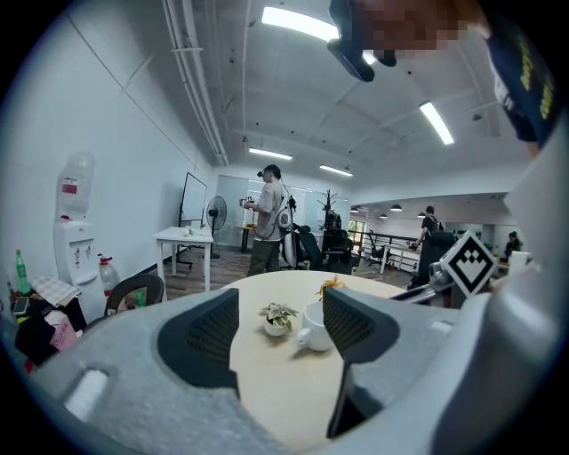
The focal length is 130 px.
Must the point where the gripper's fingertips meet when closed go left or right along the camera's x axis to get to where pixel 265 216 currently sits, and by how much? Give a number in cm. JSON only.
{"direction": "left", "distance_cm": 22.4}

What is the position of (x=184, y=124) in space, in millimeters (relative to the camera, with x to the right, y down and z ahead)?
(-1891, -1893, 1810)

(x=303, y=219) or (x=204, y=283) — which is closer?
(x=204, y=283)

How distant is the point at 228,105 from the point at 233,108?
439 mm

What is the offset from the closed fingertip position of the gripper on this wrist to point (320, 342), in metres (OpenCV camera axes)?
(0.070, 0.207, 0.126)

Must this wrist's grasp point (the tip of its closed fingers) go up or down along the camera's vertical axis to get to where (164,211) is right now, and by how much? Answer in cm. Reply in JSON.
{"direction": "up", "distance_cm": 28.2}

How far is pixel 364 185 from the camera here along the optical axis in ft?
16.070

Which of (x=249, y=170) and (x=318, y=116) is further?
(x=249, y=170)

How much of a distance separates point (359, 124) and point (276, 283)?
4079 millimetres

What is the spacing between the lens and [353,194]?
5.344 metres

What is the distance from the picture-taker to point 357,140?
3363 mm

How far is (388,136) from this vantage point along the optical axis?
9.120 feet

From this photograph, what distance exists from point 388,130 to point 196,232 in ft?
15.553

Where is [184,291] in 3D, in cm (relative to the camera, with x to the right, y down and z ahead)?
(-126.4, 84.0, 135.2)

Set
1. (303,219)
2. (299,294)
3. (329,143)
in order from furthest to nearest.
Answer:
(303,219) > (329,143) > (299,294)

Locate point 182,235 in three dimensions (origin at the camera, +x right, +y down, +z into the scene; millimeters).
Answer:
(-1086, 104, 1221)

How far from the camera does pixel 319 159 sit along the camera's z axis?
481.9cm

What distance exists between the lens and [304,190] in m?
4.996

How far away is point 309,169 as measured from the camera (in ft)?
16.345

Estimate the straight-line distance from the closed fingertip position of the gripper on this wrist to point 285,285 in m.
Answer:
0.523

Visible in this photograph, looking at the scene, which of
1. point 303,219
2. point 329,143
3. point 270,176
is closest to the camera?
point 270,176

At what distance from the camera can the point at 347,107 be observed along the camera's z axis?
2265 mm

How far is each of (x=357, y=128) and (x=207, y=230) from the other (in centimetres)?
420.3

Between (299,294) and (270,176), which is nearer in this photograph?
(299,294)

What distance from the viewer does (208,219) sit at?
9.237ft

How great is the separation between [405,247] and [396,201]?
2.142m

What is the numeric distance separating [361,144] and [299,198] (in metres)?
2.830
